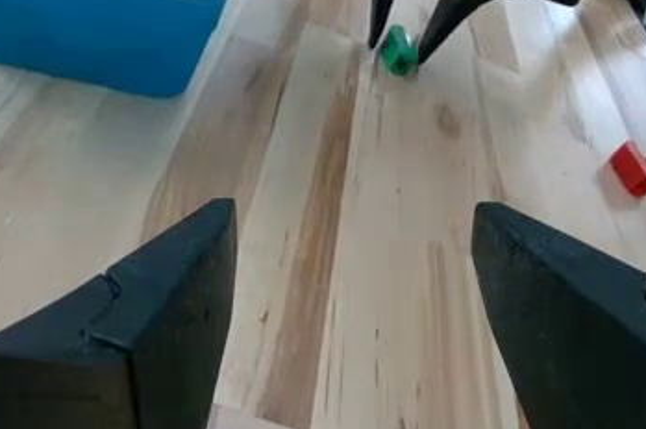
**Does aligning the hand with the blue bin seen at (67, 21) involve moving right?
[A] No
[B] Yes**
[A]

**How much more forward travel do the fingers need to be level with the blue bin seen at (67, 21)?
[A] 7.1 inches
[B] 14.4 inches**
[A]

